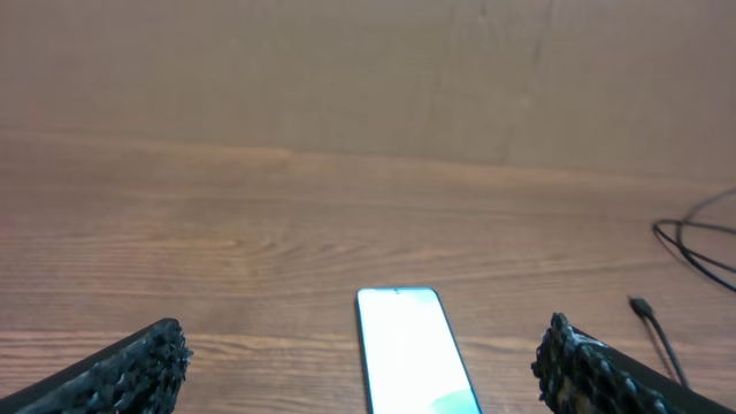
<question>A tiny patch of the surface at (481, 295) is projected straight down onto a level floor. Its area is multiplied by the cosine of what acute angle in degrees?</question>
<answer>0</answer>
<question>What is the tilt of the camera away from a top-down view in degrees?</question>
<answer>59</answer>
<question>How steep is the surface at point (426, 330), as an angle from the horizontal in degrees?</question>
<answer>1</answer>
